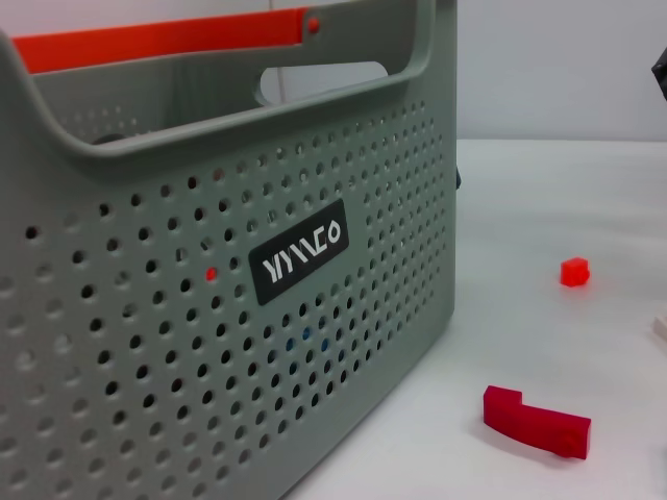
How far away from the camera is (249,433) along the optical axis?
23.2cm

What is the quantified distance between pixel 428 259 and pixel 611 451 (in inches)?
4.93

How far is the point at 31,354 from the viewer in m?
0.17

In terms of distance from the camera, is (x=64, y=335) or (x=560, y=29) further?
(x=560, y=29)

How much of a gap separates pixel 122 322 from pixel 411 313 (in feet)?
0.57

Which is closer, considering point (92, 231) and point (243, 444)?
point (92, 231)

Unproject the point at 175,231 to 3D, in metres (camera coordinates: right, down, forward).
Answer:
(-0.046, -0.007, 0.194)

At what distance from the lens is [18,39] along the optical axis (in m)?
0.40

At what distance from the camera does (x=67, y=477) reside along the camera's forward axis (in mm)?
179

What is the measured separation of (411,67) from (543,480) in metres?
0.19

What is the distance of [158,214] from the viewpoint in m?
0.19

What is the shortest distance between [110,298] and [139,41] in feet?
1.08

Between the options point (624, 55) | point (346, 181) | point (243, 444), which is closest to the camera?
point (243, 444)

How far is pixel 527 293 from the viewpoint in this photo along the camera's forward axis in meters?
0.43

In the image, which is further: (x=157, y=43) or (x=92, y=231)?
(x=157, y=43)

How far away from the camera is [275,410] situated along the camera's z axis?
0.24 metres

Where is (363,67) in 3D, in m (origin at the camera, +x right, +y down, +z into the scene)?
(0.044, -0.229, 0.777)

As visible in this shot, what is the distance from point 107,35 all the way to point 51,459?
1.129ft

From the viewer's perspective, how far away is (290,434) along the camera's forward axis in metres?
0.25

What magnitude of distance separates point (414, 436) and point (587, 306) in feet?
0.56

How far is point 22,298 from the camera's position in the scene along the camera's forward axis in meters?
0.16

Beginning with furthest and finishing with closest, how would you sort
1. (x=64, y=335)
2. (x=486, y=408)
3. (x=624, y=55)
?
1. (x=624, y=55)
2. (x=486, y=408)
3. (x=64, y=335)

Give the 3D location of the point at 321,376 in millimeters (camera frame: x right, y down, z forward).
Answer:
(-2, 51, 262)
